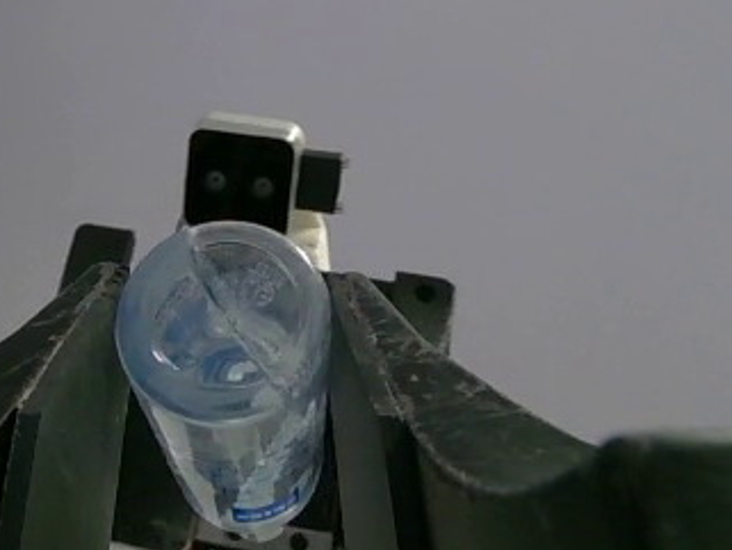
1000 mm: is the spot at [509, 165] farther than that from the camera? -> nope
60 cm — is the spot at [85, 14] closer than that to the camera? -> nope
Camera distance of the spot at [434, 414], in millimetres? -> approx. 88 mm
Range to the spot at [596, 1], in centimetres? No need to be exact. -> approx. 86 cm
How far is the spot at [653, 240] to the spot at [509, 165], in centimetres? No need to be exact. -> approx. 15 cm
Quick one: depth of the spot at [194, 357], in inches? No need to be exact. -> approx. 5 in
